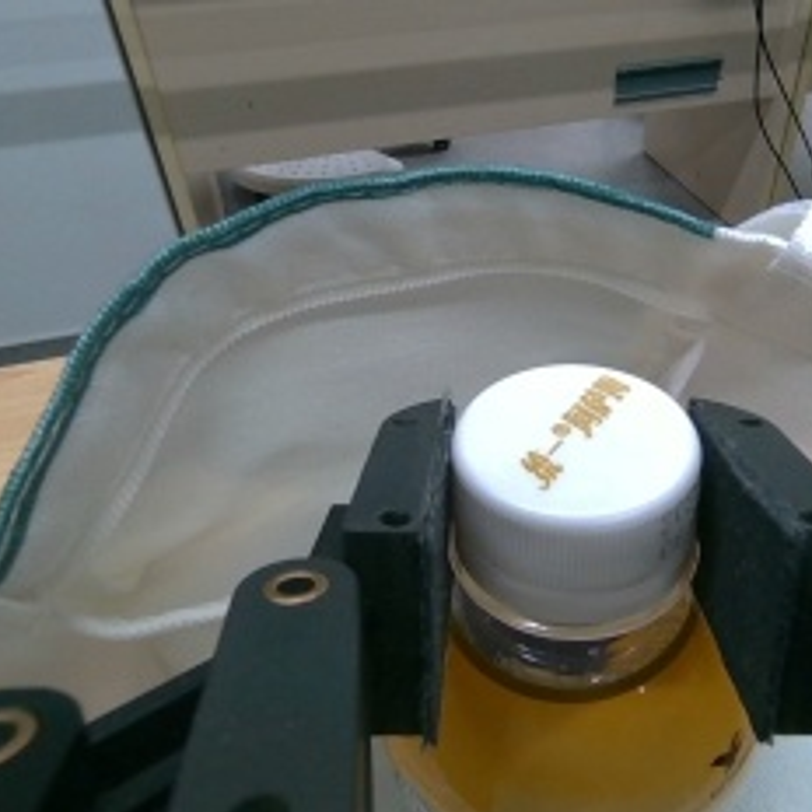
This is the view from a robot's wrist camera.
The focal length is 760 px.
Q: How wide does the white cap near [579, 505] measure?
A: Approximately 2.5 centimeters.
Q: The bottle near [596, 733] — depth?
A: Approximately 8.3 centimeters.
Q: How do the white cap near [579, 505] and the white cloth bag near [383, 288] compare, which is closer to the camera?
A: I'd say the white cap.
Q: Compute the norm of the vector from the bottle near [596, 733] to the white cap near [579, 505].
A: I'd say 2.6 centimeters.
